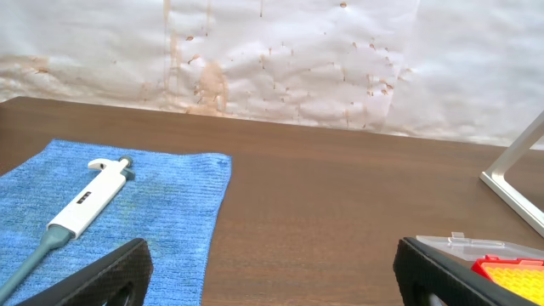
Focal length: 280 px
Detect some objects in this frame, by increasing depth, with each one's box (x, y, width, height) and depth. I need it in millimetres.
red and yellow box: [472, 256, 72, 49]; 248 mm
white and gray pipette: [0, 156, 134, 149]; 288 mm
blue towel: [0, 140, 231, 165]; 358 mm
silver metal stand: [480, 111, 64, 126]; 471 mm

